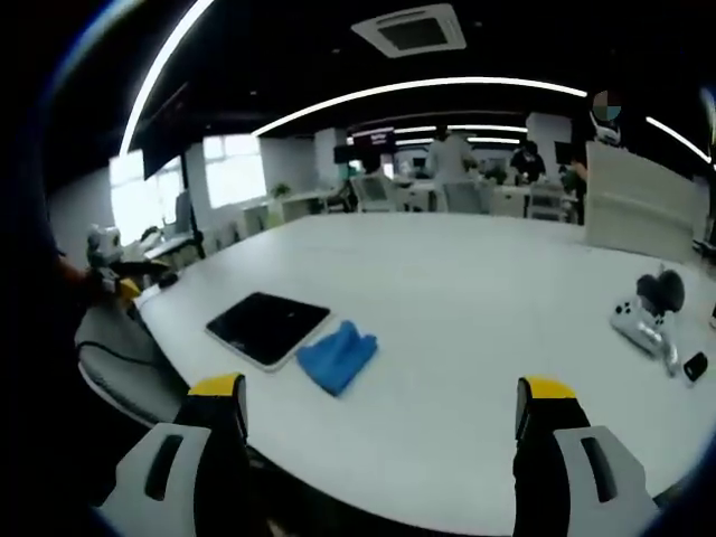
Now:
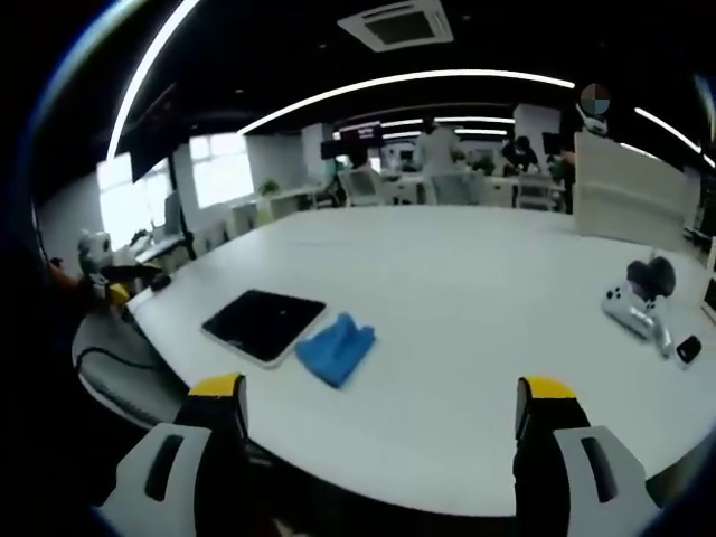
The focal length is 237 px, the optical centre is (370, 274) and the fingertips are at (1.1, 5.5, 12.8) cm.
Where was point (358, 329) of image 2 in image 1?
[360, 337]
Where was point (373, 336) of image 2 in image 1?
[375, 344]
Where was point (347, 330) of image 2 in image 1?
[349, 338]
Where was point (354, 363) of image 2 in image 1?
[354, 371]
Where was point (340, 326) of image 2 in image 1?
[343, 333]
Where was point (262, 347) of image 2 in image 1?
[264, 350]
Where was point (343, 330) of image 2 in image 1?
[345, 338]
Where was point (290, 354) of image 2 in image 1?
[291, 358]
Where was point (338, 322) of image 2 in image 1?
[340, 330]
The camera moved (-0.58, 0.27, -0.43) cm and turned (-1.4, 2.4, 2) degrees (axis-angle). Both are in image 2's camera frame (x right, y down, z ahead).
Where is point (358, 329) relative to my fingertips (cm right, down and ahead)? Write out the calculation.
Same point in image 1: (360, 337)
Lens distortion: small
Corrected for the turn = (360, 337) rotated by (1.4, -2.4, -2) degrees = (352, 331)
Shift in x = 352 − 358 = -6 px, too small to triangulate
Depth ≈ 32.7 cm
Right of the camera ≈ -1.6 cm
Down from the camera ≈ 7.8 cm
From the fingertips = (right, down, depth) − fingertips = (-1.6, 7.8, 32.7) − (1.1, 5.5, 12.8) = (-2.7, 2.3, 19.9) cm
Between the fingers? no
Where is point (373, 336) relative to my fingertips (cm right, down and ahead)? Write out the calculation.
Same point in image 1: (375, 344)
Lens distortion: small
Corrected for the turn = (375, 344) rotated by (1.4, -2.4, -2) degrees = (367, 338)
Shift in x = 367 − 373 = -6 px, too small to triangulate
Depth ≈ 31.2 cm
Right of the camera ≈ 0.4 cm
Down from the camera ≈ 8.4 cm
From the fingertips = (right, down, depth) − fingertips = (0.4, 8.4, 31.2) − (1.1, 5.5, 12.8) = (-0.7, 2.9, 18.4) cm
Between the fingers? no
